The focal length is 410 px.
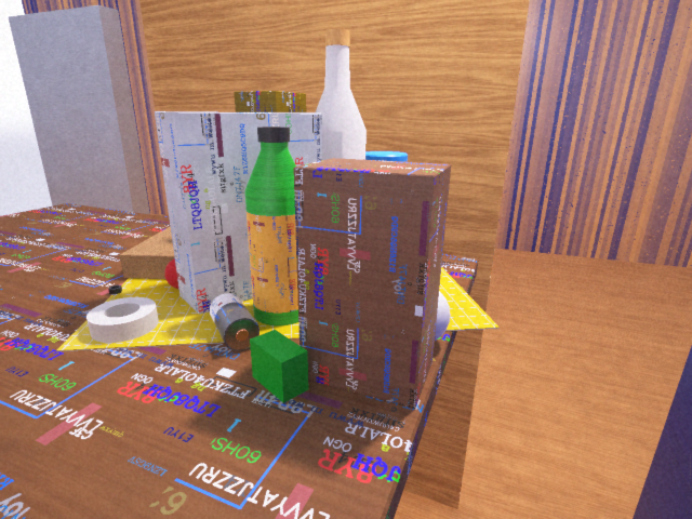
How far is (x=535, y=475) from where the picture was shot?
4.272 feet

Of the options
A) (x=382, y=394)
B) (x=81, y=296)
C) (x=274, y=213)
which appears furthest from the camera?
(x=81, y=296)

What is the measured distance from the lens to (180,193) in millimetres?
405

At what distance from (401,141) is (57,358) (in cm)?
76.7

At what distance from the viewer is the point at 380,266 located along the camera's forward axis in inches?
10.98

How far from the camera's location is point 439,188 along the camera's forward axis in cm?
26.9

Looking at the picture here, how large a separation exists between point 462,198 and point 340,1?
50.4 cm

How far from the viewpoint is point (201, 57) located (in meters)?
1.061

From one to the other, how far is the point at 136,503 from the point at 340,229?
202 mm

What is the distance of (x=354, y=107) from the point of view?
0.514 meters

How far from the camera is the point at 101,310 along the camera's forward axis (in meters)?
0.406

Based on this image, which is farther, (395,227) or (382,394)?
(382,394)

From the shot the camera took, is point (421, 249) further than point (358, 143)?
No

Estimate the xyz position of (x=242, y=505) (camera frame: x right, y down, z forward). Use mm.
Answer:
(-58, 138, 229)

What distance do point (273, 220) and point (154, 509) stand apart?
238 millimetres

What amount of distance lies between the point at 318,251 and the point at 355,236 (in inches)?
1.25

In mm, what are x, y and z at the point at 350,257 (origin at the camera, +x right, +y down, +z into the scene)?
(3, -1, 285)

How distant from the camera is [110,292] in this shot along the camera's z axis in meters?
0.486

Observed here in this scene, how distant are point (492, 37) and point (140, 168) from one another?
203.5 cm

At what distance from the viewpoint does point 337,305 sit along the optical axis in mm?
302

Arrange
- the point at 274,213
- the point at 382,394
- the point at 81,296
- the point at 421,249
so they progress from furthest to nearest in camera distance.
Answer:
the point at 81,296
the point at 274,213
the point at 382,394
the point at 421,249

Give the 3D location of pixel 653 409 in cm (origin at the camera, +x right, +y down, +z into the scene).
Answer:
(120.9, 58.9, 160.1)

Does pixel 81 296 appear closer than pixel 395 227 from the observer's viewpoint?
No
